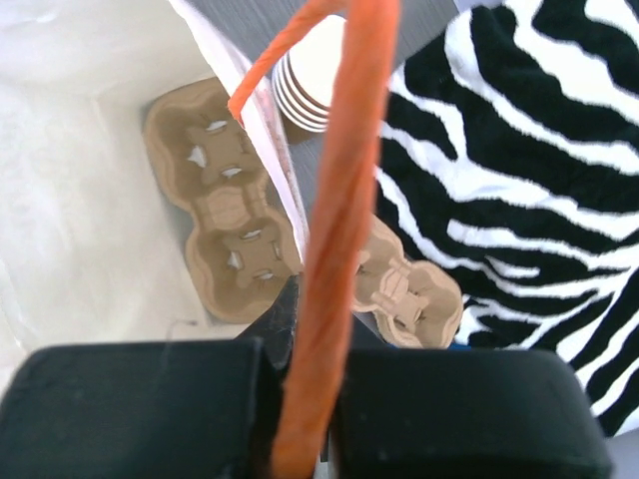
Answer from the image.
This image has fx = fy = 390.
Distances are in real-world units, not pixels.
### Could you work out the distance between point <174, 239> and point <559, 210>? Use a full sentence.
The 3D distance between point <174, 239> and point <559, 210> comes to 393 millimeters.

### Could you work out the distance between point <581, 249> and point <553, 16>? Use a full sentence.
The 3D distance between point <581, 249> and point <553, 16> comes to 247 millimeters.

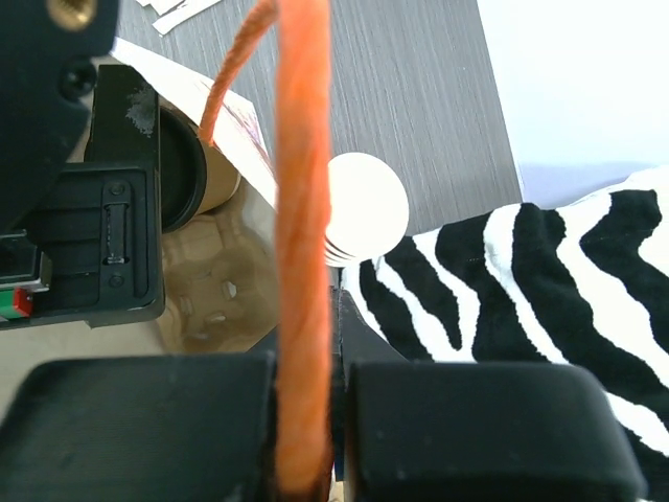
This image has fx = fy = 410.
### Could you work out the distance between point <141, 289> and point <606, 380>? Use a full sentence.
The 3D distance between point <141, 289> and point <606, 380> comes to 389 millimeters.

### Could you work out the distance between point <342, 177> and point <368, 450>? Use a full sentence.
The 3D distance between point <342, 177> and point <368, 450> comes to 308 millimeters.

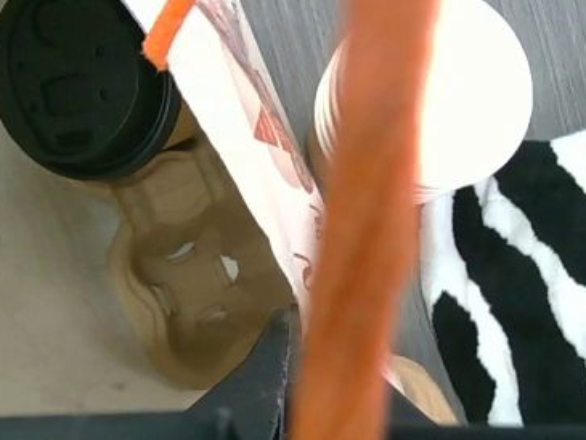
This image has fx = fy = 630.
### Could you work out the distance between point <16, 338> and point <37, 15>? Use a full sentence.
The 3D distance between point <16, 338> and point <37, 15> comes to 185 millimeters.

### Could you work out the distance between point <105, 289> and point <437, 251>? Use a full sentence.
The 3D distance between point <105, 289> and point <437, 251> comes to 205 millimeters.

